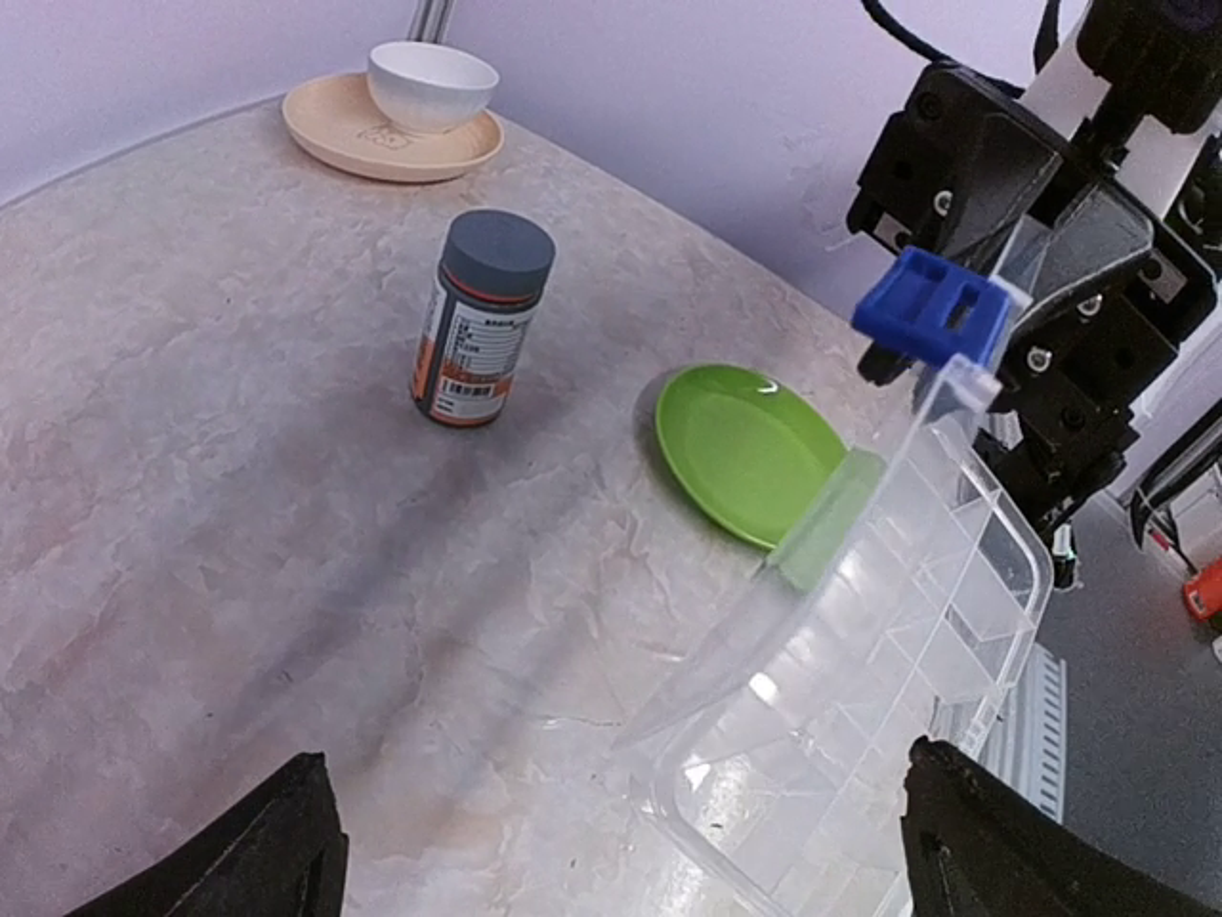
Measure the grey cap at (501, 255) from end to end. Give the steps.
True span ≈ 4.8 cm
Edges: (448, 237), (548, 271)
Apparent span = sqrt((548 - 448)^2 + (271 - 237)^2) = 106 px
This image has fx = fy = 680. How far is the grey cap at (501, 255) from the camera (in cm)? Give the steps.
Depth = focal length * true span / apparent span = 680 * 4.8 / 106 = 30.8 cm
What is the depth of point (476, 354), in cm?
31.7
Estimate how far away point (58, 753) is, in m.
0.18
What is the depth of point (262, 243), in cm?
39.4
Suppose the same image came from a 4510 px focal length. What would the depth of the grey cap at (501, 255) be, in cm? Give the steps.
Depth = focal length * true span / apparent span = 4510 * 4.8 / 106 = 204.2 cm
